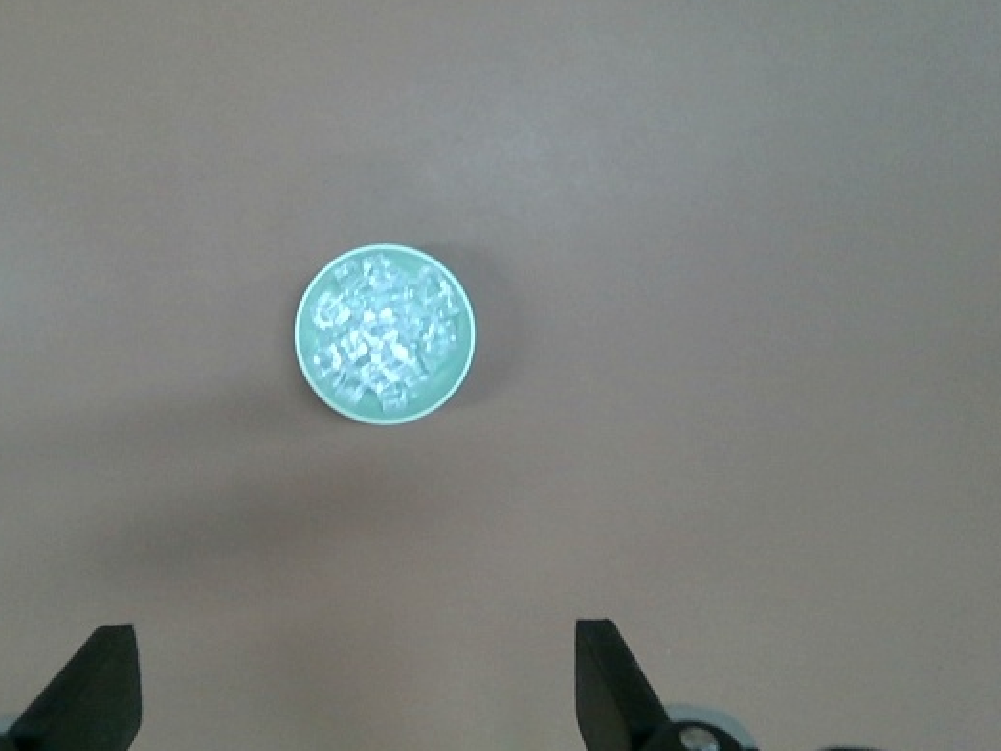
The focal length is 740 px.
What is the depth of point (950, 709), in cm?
64.3
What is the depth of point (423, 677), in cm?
64.7
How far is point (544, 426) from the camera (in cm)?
61.4
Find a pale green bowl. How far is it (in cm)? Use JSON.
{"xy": [443, 382], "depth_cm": 55.7}
